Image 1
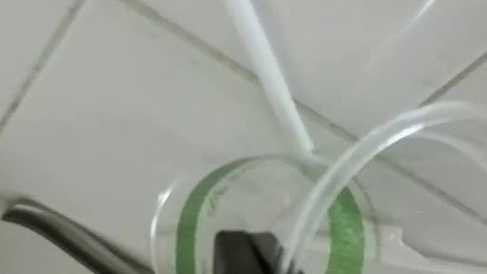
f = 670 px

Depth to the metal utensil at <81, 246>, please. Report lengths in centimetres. about 28.1 centimeters
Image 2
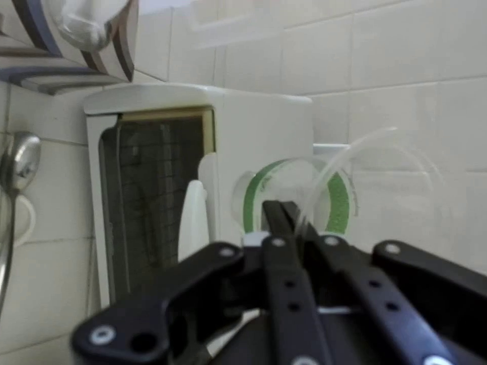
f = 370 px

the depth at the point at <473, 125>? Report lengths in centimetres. about 45.7 centimeters
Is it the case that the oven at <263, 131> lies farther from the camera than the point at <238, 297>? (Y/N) Y
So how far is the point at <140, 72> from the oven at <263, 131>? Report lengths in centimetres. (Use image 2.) about 22.7 centimeters
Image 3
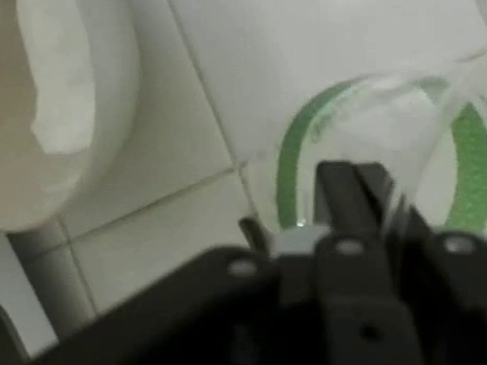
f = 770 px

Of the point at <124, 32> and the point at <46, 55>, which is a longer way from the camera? the point at <46, 55>
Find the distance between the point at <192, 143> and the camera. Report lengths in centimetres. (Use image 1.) about 25.3 centimeters
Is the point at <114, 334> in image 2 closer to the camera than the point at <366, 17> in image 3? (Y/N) Y
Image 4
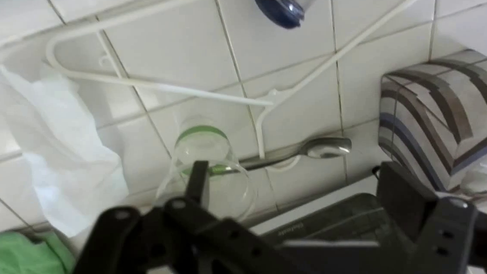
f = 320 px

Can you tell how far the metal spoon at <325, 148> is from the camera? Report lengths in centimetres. about 41.1 centimeters
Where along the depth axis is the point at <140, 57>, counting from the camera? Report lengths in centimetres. about 32.2 centimeters
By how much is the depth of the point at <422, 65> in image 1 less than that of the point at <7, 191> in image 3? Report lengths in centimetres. 8.7 centimeters
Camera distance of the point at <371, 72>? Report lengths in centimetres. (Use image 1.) about 23.0 centimeters
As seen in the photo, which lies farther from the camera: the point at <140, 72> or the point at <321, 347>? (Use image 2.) the point at <140, 72>
